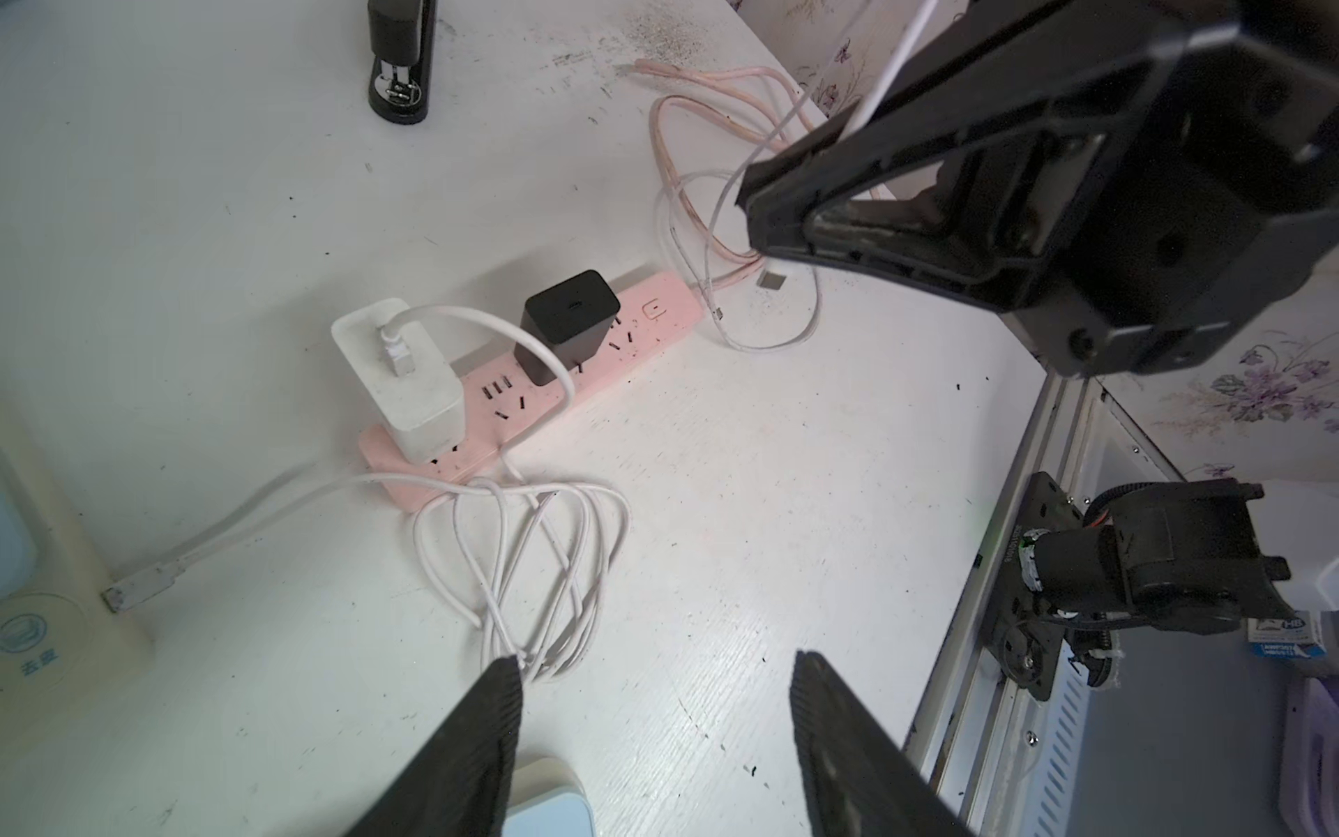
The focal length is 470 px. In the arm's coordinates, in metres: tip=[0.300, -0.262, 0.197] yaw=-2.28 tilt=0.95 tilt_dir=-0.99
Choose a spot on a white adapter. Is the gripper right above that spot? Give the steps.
White adapter: pixel (420, 399)
Spot straight below the gripper: (540, 656)
Offset right in the image ≈ -0.069 m
Offset up in the image ≈ 0.092 m
Image right, in the arm's axes = (cos(yaw), sin(yaw)) = (cos(-2.28), sin(-2.28)) = (-0.651, -0.759)
Image up, in the arm's axes = (-sin(yaw), cos(yaw)) = (0.759, -0.651)
Move = offset right · image right + offset up · image up = -0.069 · (-0.651, -0.759) + 0.092 · (0.759, -0.651) = (0.115, -0.008) m
Goal = tip + move = (0.300, -0.262) + (0.115, -0.008) = (0.415, -0.270) m
Distance to move = √(0.115² + (-0.008)²) = 0.115 m
Lined up (within 0.02 m)? 0.115 ≥ 0.02, so no
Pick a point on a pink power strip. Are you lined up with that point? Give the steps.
Pink power strip: pixel (662, 309)
Spot straight below the gripper: (540, 656)
Offset right in the image ≈ 0.060 m
Offset up in the image ≈ 0.205 m
Image right, in the arm's axes = (cos(yaw), sin(yaw)) = (cos(-2.28), sin(-2.28)) = (-0.651, -0.759)
Image up, in the arm's axes = (-sin(yaw), cos(yaw)) = (0.759, -0.651)
Move = offset right · image right + offset up · image up = 0.060 · (-0.651, -0.759) + 0.205 · (0.759, -0.651) = (0.117, -0.179) m
Goal = tip + move = (0.300, -0.262) + (0.117, -0.179) = (0.417, -0.441) m
Distance to move = √(0.117² + (-0.179)²) = 0.214 m
Lined up (within 0.02 m)? 0.214 ≥ 0.02, so no
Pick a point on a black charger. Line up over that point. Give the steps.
Black charger: pixel (569, 315)
Spot straight below the gripper: (540, 656)
Offset right in the image ≈ -0.011 m (measured parallel to the ground, though from here the point appears right of the landing spot)
Offset up in the image ≈ 0.149 m
Image right, in the arm's axes = (cos(yaw), sin(yaw)) = (cos(-2.28), sin(-2.28)) = (-0.651, -0.759)
Image up, in the arm's axes = (-sin(yaw), cos(yaw)) = (0.759, -0.651)
Move = offset right · image right + offset up · image up = -0.011 · (-0.651, -0.759) + 0.149 · (0.759, -0.651) = (0.120, -0.089) m
Goal = tip + move = (0.300, -0.262) + (0.120, -0.089) = (0.420, -0.351) m
Distance to move = √(0.120² + (-0.089)²) = 0.149 m
Already lined up (within 0.02 m)? 0.149 ≥ 0.02, so no
